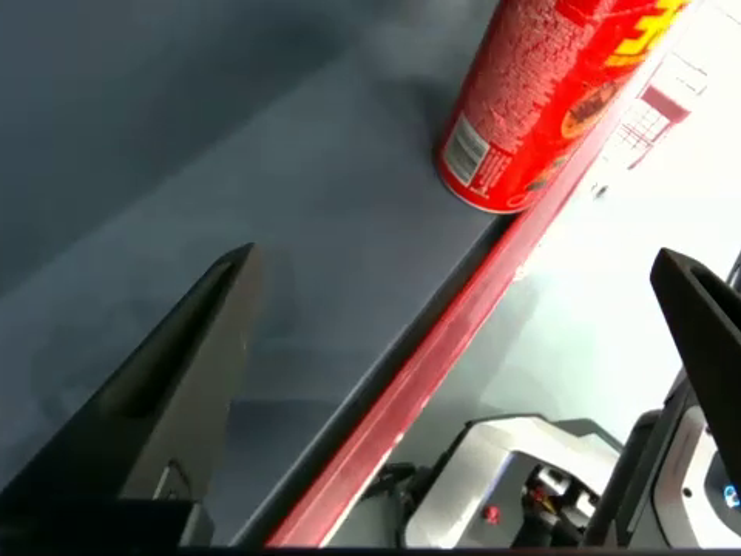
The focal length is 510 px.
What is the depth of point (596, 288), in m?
1.416
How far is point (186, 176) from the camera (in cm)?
24.8
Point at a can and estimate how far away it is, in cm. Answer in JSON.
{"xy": [565, 48], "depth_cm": 19.6}
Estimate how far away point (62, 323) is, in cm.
20.6
